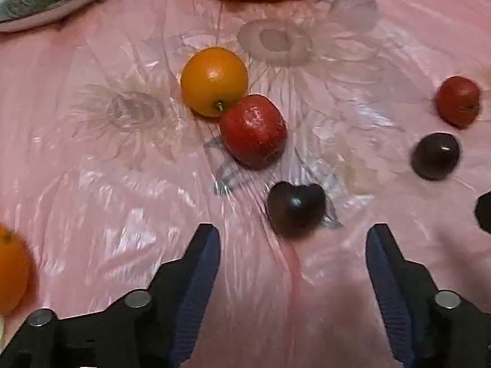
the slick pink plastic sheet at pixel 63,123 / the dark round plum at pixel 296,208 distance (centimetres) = 13.4
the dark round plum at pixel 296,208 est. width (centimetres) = 2.8
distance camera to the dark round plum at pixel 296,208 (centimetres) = 15.1
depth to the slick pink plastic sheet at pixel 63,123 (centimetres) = 16.1
